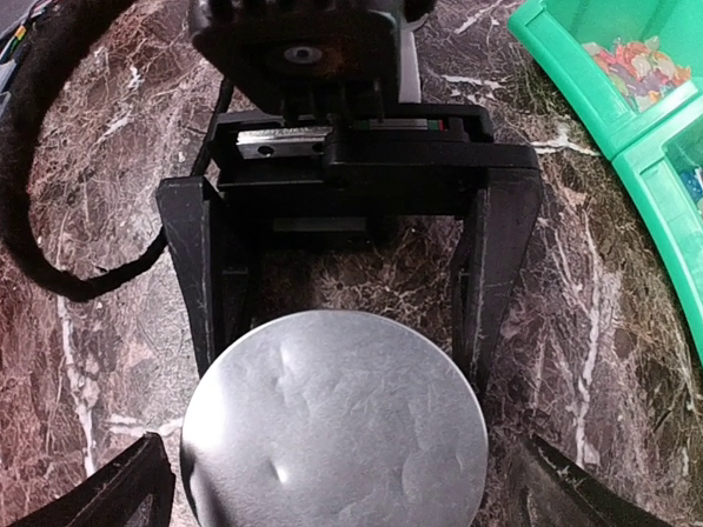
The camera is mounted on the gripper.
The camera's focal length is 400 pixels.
Prompt: nearer the camera? point (509, 97) or point (51, 482)
Response: point (51, 482)

Prompt: I'd like the distance from the camera to point (458, 277).
Response: 6.0 inches

Prompt: At what distance from the camera does point (123, 97) appear?
Response: 9.3 inches

Prompt: depth of point (477, 339)
Response: 4.5 inches

Prompt: Say the depth of point (58, 409).
Response: 6.3 inches

Prompt: Give the depth of point (677, 321) relative to the camera.
Response: 7.0 inches

Prompt: What's the length of the vector from point (123, 97) to point (477, 339)?
Response: 10.7 inches

